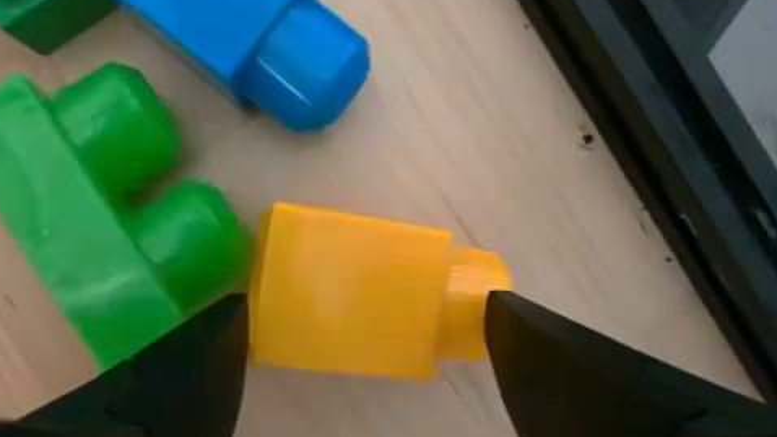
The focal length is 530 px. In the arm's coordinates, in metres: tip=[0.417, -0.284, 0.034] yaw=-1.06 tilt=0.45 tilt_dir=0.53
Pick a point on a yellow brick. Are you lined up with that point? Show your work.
Yellow brick: at (351, 293)
Where the gripper would land: (365, 311)
Gap right in the picture ≈ -0.003 m
Gap up in the picture ≈ 0.004 m
Picture right, in the arm's axes = (cos(yaw), sin(yaw)) = (cos(-1.06), sin(-1.06)) = (0.489, -0.872)
Picture up, in the arm's axes = (-sin(yaw), cos(yaw)) = (0.872, 0.489)
Move = gap right × picture right + gap up × picture up = -0.003 × (0.489, -0.872) + 0.004 × (0.872, 0.489) = (0.002, 0.005) m
Target = tip + move = (0.417, -0.284) + (0.002, 0.005) = (0.419, -0.279) m
Distance to move = √(0.002² + 0.005²) = 0.005 m
Lined up (within 0.02 m)? 0.005 < 0.02, so yes
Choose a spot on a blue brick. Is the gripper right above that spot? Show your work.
Blue brick: at (231, 8)
Where the gripper would land: (365, 311)
Gap right in the picture ≈ -0.026 m
Gap up in the picture ≈ 0.059 m
Picture right, in the arm's axes = (cos(yaw), sin(yaw)) = (cos(-1.06), sin(-1.06)) = (0.489, -0.872)
Picture up, in the arm's axes = (-sin(yaw), cos(yaw)) = (0.872, 0.489)
Move = gap right × picture right + gap up × picture up = -0.026 × (0.489, -0.872) + 0.059 × (0.872, 0.489) = (0.039, 0.052) m
Target = tip + move = (0.417, -0.284) + (0.039, 0.052) = (0.456, -0.232) m
Distance to move = √(0.039² + 0.052²) = 0.065 m
Lined up (within 0.02 m)? 0.065 ≥ 0.02, so no
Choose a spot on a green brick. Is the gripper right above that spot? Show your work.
Green brick: at (93, 205)
Where the gripper would land: (365, 311)
Gap right in the picture ≈ -0.054 m
Gap up in the picture ≈ 0.021 m
Picture right, in the arm's axes = (cos(yaw), sin(yaw)) = (cos(-1.06), sin(-1.06)) = (0.489, -0.872)
Picture up, in the arm's axes = (-sin(yaw), cos(yaw)) = (0.872, 0.489)
Move = gap right × picture right + gap up × picture up = -0.054 × (0.489, -0.872) + 0.021 × (0.872, 0.489) = (-0.008, 0.057) m
Target = tip + move = (0.417, -0.284) + (-0.008, 0.057) = (0.409, -0.227) m
Distance to move = √((-0.008)² + 0.057²) = 0.058 m
Lined up (within 0.02 m)? 0.058 ≥ 0.02, so no
